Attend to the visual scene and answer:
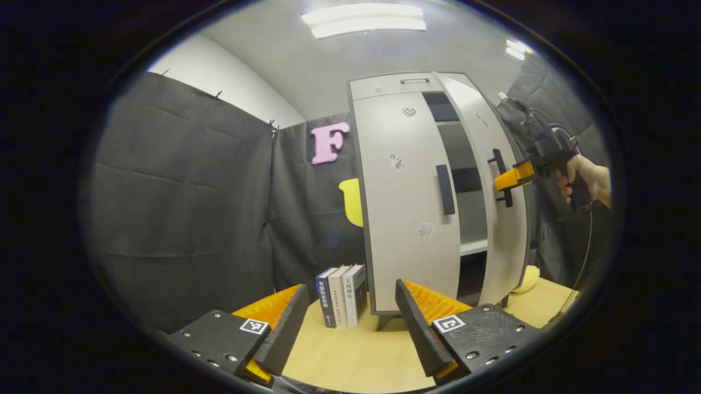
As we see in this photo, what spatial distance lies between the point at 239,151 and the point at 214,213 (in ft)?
1.57

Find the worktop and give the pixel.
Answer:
[356, 356]

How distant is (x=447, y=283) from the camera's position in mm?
399

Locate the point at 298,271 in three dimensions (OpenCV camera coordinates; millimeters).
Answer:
(-345, 545, 1048)

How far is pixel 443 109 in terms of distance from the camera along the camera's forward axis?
0.46 m

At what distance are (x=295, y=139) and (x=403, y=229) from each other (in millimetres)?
1134

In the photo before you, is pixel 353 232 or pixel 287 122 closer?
pixel 353 232

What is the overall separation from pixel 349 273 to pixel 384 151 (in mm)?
487

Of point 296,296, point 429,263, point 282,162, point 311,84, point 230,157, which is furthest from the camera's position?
point 311,84

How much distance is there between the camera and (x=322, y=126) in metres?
1.21

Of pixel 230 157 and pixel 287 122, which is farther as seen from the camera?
pixel 287 122

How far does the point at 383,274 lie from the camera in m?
0.46

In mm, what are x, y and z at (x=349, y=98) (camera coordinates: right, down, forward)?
(-2, -445, 573)

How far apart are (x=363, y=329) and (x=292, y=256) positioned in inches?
28.60

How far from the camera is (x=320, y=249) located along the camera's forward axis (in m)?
1.05

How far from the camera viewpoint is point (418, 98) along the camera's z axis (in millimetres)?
490

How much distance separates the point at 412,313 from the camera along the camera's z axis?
0.09 m

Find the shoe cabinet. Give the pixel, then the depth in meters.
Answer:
[407, 197], 0.469 meters

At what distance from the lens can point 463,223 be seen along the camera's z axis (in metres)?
0.65
